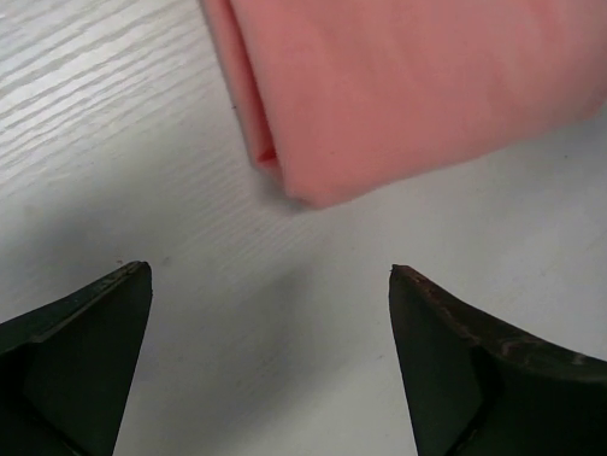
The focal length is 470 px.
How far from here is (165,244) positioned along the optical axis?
0.630 ft

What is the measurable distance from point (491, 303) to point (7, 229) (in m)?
0.24

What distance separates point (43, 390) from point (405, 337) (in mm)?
87

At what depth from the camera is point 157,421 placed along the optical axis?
0.20 meters

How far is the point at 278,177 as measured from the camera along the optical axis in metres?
0.20

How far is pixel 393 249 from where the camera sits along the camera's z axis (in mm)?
239

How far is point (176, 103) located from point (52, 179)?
0.180 feet

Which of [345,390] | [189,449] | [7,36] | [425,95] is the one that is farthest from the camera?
[345,390]

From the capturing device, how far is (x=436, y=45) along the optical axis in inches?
7.35

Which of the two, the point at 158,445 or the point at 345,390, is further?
the point at 345,390

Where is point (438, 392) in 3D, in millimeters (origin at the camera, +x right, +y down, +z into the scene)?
(29, 35, 101)

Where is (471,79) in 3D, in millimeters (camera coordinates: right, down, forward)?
(69, -61, 196)

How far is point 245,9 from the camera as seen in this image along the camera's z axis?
0.17m

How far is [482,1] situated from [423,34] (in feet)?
0.11

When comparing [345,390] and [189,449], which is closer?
[189,449]

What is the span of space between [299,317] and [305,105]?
0.330 feet

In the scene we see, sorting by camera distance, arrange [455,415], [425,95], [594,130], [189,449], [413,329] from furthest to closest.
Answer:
[594,130], [189,449], [425,95], [413,329], [455,415]

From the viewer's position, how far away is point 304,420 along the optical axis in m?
0.23

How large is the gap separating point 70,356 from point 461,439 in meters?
0.08

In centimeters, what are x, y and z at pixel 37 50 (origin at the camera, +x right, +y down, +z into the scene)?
(-9.5, -6.3, 16.3)

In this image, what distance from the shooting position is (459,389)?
0.291ft

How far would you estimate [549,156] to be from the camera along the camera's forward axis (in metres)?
0.27
